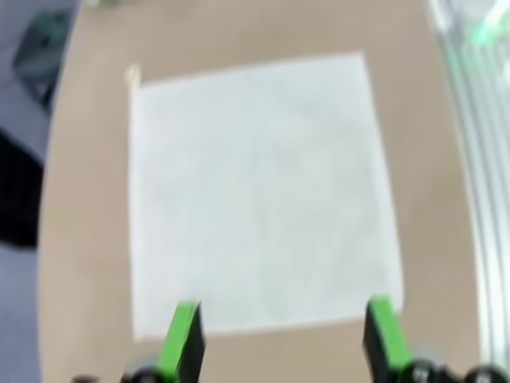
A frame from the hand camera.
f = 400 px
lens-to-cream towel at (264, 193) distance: 50.3 centimetres.
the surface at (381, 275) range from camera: 46.0 centimetres.
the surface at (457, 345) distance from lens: 42.4 centimetres.
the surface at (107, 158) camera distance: 54.7 centimetres.
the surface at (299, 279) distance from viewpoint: 47.1 centimetres.
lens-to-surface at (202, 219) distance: 50.5 centimetres.
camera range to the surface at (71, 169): 55.2 centimetres.
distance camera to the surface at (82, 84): 59.1 centimetres.
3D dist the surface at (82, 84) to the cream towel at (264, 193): 35.0 centimetres.
